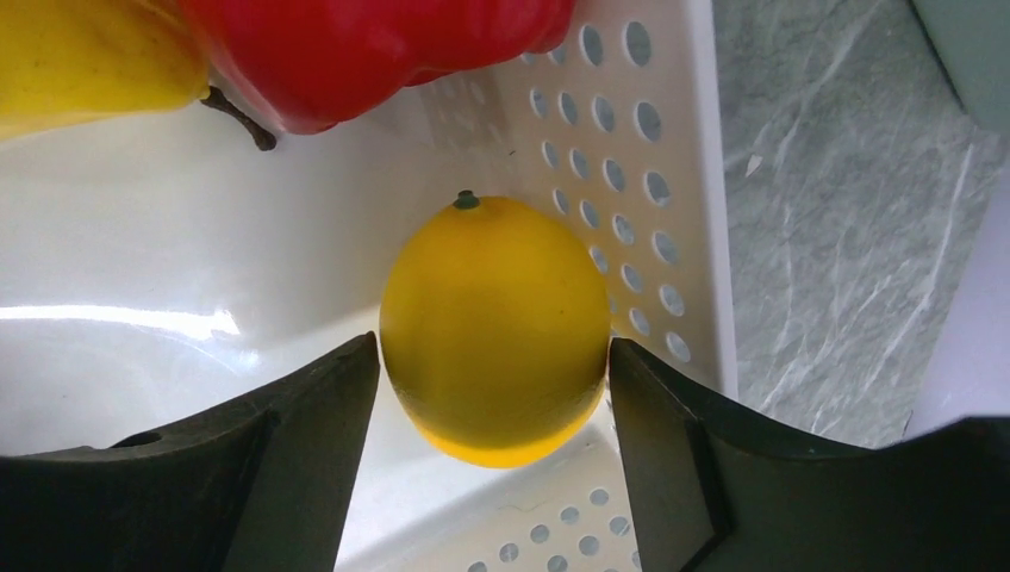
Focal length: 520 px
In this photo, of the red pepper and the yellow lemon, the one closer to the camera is the red pepper.
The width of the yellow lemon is 2.4 inches.
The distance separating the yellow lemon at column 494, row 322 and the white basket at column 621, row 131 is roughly 2.0 inches.
